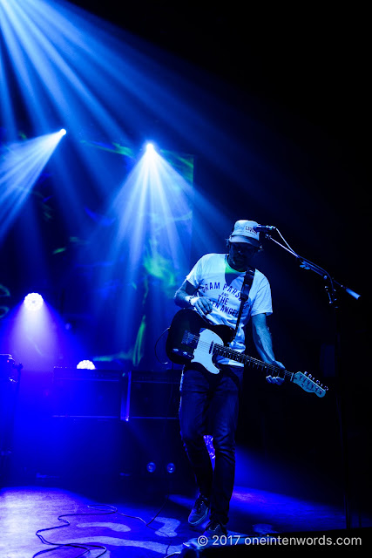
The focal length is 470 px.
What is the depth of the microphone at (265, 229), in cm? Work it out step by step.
Edge pixels: (253, 228), (275, 229)
Real size across the line of sight ≈ 17.1 cm
Size in the image = √((275 − 253)² + (229 − 228)²) = 22 px
Distance from the camera = focal length × real size / size in the image = 470 × 17.1 / 22 = 365.3 cm
